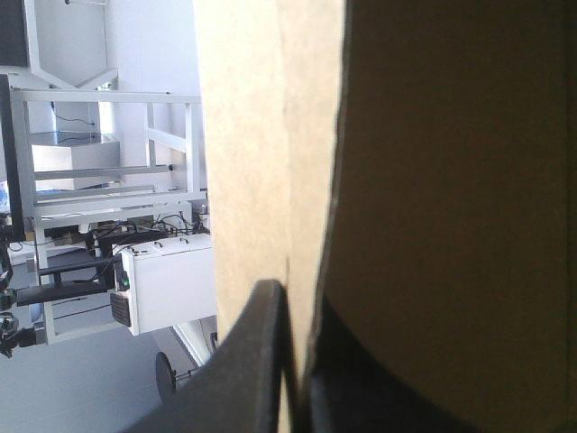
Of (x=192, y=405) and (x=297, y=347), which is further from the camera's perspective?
(x=297, y=347)

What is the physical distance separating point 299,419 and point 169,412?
0.04 m

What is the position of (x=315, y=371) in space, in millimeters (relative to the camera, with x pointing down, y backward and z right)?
(30, -75, 5)

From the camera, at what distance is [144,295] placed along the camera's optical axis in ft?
10.98

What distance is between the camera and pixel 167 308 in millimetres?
3430

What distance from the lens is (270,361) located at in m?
0.08

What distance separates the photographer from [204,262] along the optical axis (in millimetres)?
3515

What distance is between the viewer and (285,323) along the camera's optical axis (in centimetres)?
10.2

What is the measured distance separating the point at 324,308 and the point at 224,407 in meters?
0.04

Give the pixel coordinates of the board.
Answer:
(262, 136)

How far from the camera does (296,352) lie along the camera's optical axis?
96mm

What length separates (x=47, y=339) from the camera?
3.76m

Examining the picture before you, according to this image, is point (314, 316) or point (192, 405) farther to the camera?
point (314, 316)

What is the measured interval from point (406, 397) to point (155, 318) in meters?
3.60

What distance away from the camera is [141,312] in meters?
3.35

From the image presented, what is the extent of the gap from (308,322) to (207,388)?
0.03 meters

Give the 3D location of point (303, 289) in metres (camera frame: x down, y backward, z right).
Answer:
(0.020, -0.094, 0.004)
